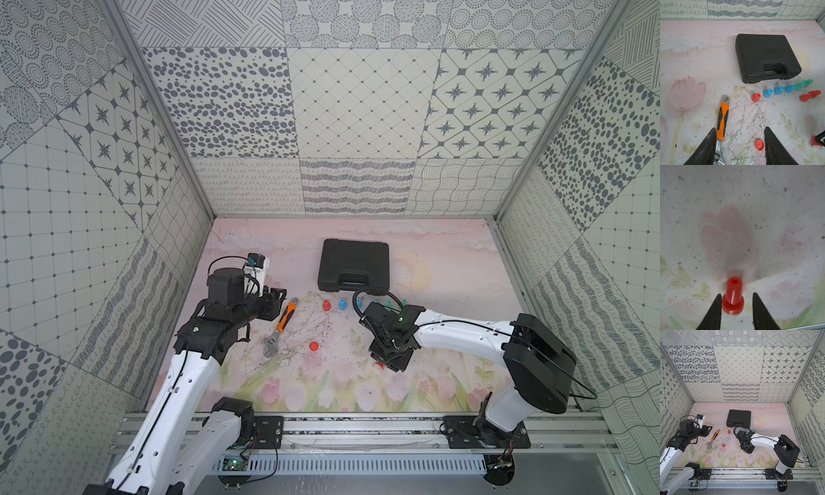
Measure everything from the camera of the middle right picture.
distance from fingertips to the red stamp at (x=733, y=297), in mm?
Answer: About 4 millimetres straight-line.
